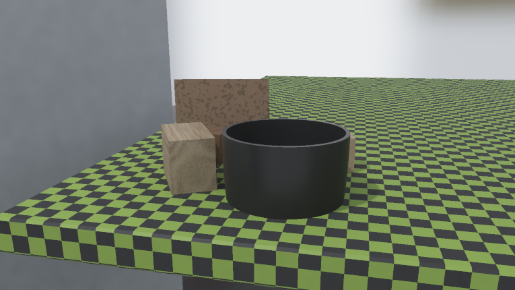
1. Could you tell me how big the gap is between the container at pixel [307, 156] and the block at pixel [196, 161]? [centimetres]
0.8cm
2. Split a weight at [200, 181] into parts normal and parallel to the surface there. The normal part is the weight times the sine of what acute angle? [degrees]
0°
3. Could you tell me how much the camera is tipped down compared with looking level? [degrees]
15°
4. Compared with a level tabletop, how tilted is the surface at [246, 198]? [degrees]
86°
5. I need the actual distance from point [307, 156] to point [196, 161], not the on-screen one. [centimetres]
10.4cm
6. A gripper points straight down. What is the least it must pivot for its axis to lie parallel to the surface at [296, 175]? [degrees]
1°
